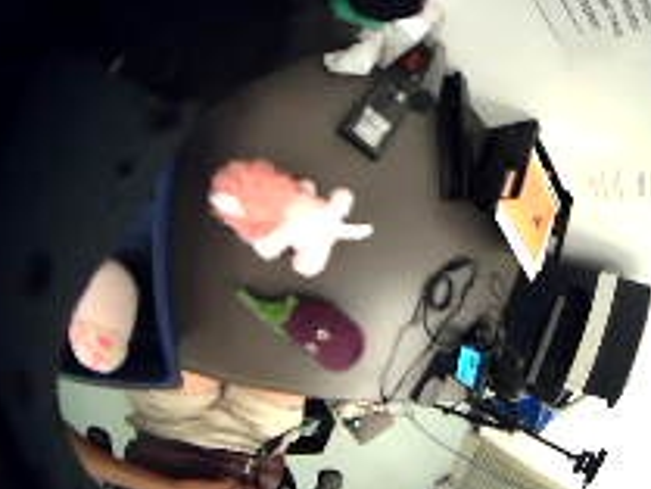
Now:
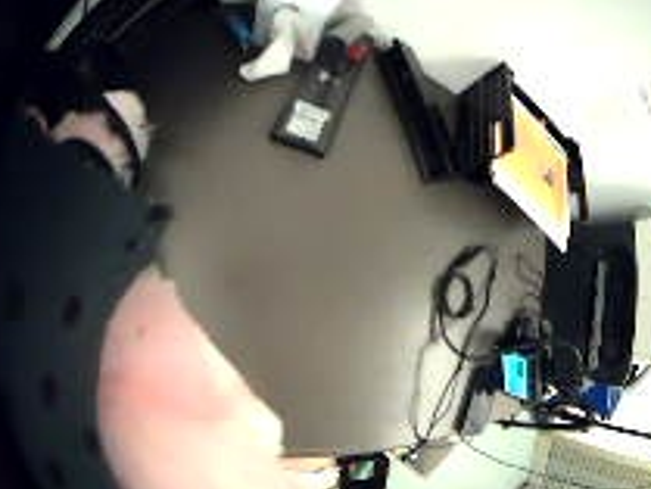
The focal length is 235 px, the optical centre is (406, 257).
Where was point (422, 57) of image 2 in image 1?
[472, 90]
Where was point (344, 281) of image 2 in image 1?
[364, 261]
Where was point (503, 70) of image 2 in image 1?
[533, 125]
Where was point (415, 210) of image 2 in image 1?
[429, 219]
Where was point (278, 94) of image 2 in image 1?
[353, 94]
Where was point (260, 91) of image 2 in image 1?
[338, 86]
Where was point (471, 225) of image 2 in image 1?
[466, 242]
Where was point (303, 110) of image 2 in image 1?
[370, 116]
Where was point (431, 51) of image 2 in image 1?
[481, 89]
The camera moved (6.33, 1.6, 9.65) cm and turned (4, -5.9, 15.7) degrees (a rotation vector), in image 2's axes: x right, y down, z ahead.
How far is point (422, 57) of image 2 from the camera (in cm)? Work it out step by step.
Match in image 1: (472, 90)
Lens distortion: too large to triangulate
Estimated depth ≈ 38.4 cm
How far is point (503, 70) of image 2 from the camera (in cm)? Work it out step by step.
Match in image 1: (533, 125)
Lens distortion: too large to triangulate
Estimated depth ≈ 34.7 cm
